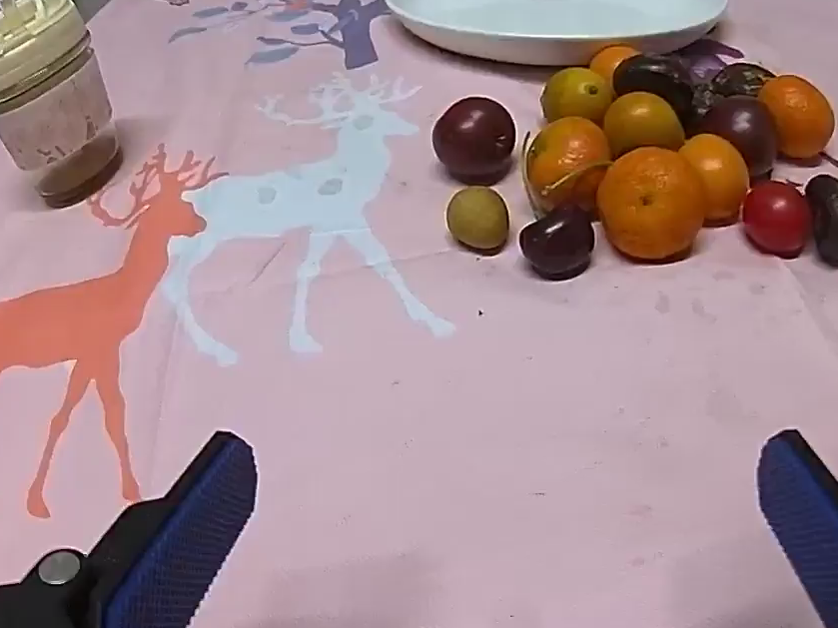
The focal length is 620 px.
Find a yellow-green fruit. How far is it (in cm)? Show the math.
Location: (477, 217)
Opposite edges: (477, 187), (477, 250)
Size in the image = 250 - 187 = 63 px
Real size ~ 2.6 cm
Distance from the camera = focal length * real size / size in the image = 620 * 2.6 / 63 = 25.6 cm
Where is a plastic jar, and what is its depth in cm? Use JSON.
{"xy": [34, 63], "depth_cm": 25.4}
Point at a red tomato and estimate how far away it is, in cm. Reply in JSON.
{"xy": [777, 221], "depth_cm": 23.8}
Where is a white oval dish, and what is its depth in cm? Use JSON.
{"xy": [539, 0], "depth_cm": 46.9}
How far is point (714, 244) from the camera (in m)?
0.25
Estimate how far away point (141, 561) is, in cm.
6.7
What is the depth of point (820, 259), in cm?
24.2
